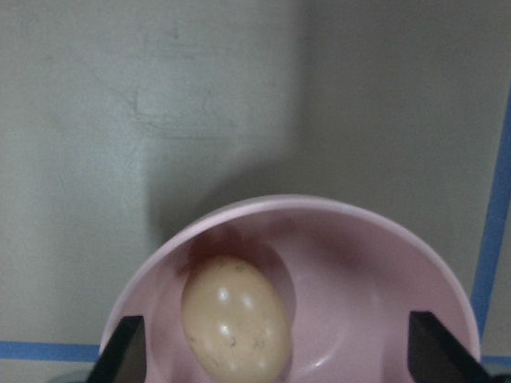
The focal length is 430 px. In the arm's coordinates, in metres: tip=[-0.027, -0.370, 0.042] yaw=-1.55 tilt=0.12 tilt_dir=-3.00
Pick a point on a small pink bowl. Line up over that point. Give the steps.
Small pink bowl: pixel (350, 272)
Where the gripper would land: (270, 308)
Offset right in the picture: about 0.037 m
Offset up in the picture: about 0.005 m
Picture right, in the arm's axes = (cos(yaw), sin(yaw)) = (cos(-1.55), sin(-1.55)) = (0.021, -1.000)
Picture up, in the arm's axes = (-sin(yaw), cos(yaw)) = (1.000, 0.021)
Move = offset right * picture right + offset up * picture up = 0.037 * (0.021, -1.000) + 0.005 * (1.000, 0.021) = (0.006, -0.037) m
New position = tip + move = (-0.027, -0.370) + (0.006, -0.037) = (-0.021, -0.407) m
Length of the move = sqrt(0.006^2 + (-0.037)^2) = 0.037 m
Lined up before moving (within 0.02 m)? 0.037 >= 0.02, so no
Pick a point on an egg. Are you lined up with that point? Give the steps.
Egg: pixel (233, 312)
Where the gripper would land: (270, 308)
Offset right in the picture: about -0.015 m
Offset up in the picture: about 0.000 m
Picture right, in the arm's axes = (cos(yaw), sin(yaw)) = (cos(-1.55), sin(-1.55)) = (0.021, -1.000)
Picture up, in the arm's axes = (-sin(yaw), cos(yaw)) = (1.000, 0.021)
Move = offset right * picture right + offset up * picture up = -0.015 * (0.021, -1.000) + 0.000 * (1.000, 0.021) = (0.000, 0.015) m
New position = tip + move = (-0.027, -0.370) + (0.000, 0.015) = (-0.027, -0.355) m
Length of the move = sqrt(0.000^2 + 0.015^2) = 0.015 m
Lined up (within 0.02 m)? 0.015 < 0.02, so yes
